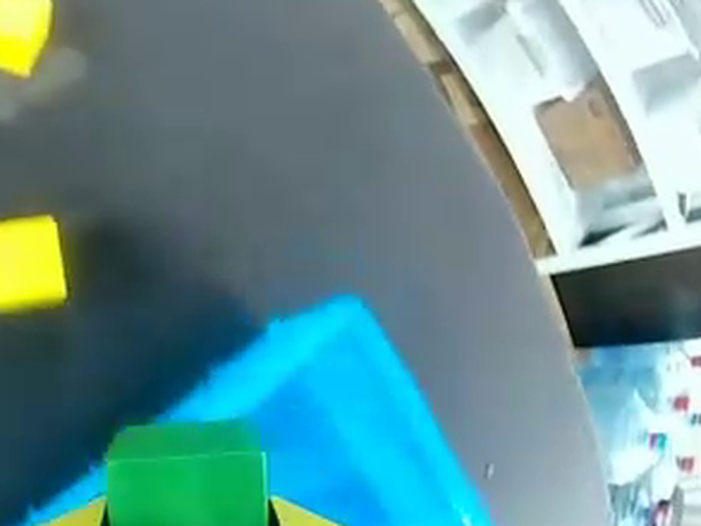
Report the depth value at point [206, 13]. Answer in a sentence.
Point [206, 13] appears at a camera distance of 25.5 centimetres.
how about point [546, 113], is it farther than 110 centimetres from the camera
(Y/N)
Y.
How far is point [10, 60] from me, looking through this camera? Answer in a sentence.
Seen from the camera, point [10, 60] lies at a depth of 18.5 centimetres.
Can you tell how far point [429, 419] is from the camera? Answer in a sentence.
The depth of point [429, 419] is 19.3 centimetres.
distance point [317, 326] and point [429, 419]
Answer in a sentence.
Measured point to point, point [317, 326] and point [429, 419] are 6.3 centimetres apart.
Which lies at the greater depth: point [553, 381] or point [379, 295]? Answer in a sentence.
In this photo, of point [553, 381] and point [379, 295], the more distant one is point [553, 381].
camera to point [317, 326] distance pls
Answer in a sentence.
Looking through the camera, point [317, 326] is about 17.1 centimetres away.
